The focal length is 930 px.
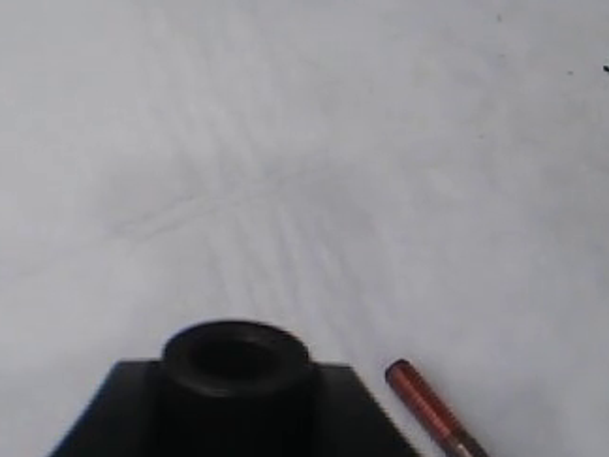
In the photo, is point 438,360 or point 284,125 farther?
point 284,125

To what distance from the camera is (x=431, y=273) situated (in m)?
0.304

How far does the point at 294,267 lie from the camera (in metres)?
0.302

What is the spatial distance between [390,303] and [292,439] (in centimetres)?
19.5

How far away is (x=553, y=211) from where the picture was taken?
0.315 metres

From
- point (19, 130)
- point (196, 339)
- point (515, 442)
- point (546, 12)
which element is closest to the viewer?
point (196, 339)

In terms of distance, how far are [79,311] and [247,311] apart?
5.3 centimetres

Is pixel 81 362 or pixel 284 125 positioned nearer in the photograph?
pixel 81 362

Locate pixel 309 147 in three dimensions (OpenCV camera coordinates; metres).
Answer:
(0.002, -0.028, 0.322)

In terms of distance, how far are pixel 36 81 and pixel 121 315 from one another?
97 mm

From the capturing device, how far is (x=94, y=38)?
1.109ft

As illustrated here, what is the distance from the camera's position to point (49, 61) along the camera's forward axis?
1.091ft

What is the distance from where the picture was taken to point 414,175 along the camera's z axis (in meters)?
0.319

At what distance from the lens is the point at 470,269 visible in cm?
30.5

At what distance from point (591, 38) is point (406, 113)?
0.075m

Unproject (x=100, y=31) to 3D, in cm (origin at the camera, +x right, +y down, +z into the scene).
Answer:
(-7.6, -7.4, 33.9)

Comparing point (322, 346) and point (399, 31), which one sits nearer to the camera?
point (322, 346)

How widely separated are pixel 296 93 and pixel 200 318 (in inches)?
3.59

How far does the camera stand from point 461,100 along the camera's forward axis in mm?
333

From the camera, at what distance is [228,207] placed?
310mm

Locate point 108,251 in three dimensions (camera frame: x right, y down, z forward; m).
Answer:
(-0.065, 0.008, 0.302)

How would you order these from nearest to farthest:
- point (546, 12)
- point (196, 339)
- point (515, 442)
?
1. point (196, 339)
2. point (515, 442)
3. point (546, 12)

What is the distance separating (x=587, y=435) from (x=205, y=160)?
14.7 centimetres
